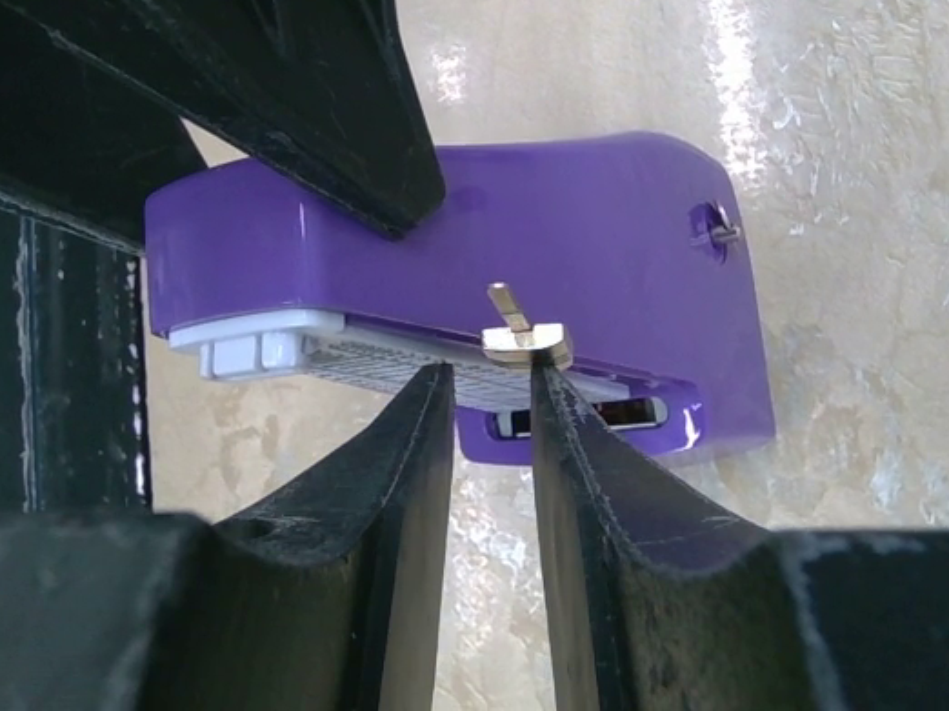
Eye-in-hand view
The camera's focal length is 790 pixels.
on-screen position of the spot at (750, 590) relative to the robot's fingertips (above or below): Below.
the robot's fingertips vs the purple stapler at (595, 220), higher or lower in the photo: Lower.
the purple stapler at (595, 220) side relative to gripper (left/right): Right.
